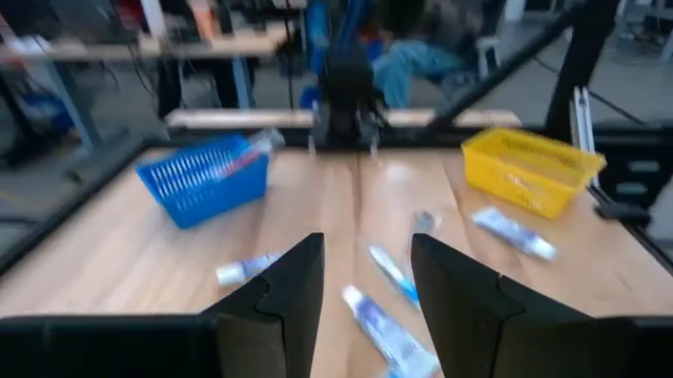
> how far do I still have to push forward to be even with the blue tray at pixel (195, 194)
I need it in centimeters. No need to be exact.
30 centimeters
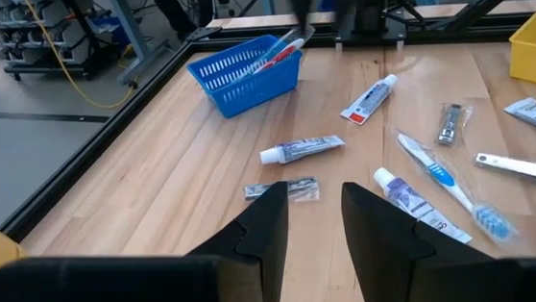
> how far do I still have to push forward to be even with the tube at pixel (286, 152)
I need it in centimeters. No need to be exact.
25 centimeters
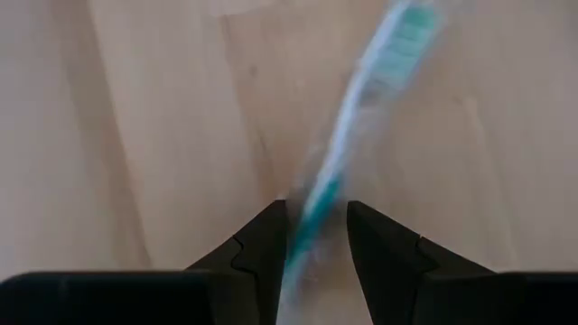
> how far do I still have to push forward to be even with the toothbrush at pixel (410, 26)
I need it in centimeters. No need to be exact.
3 centimeters
